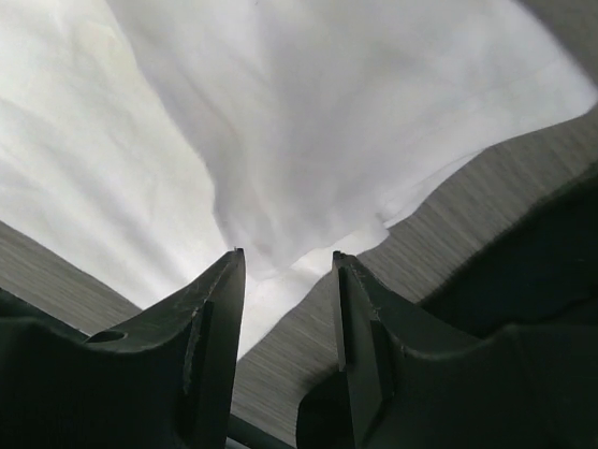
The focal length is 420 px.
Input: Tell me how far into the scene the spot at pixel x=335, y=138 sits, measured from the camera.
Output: The camera depth at the spot at pixel x=335, y=138 is 6.7 in.
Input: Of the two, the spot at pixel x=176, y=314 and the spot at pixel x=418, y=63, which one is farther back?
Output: In terms of distance to the camera, between the spot at pixel x=176, y=314 and the spot at pixel x=418, y=63 the larger belongs to the spot at pixel x=418, y=63.
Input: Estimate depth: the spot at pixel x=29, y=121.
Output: The distance between the camera and the spot at pixel x=29, y=121 comes out to 6.5 in.
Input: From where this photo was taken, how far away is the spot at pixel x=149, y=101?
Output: The distance between the lens and the spot at pixel x=149, y=101 is 6.4 in.
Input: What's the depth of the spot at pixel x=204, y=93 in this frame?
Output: The image puts the spot at pixel x=204, y=93 at a depth of 6.3 in.
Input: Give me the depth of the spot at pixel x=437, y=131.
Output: The depth of the spot at pixel x=437, y=131 is 6.7 in.
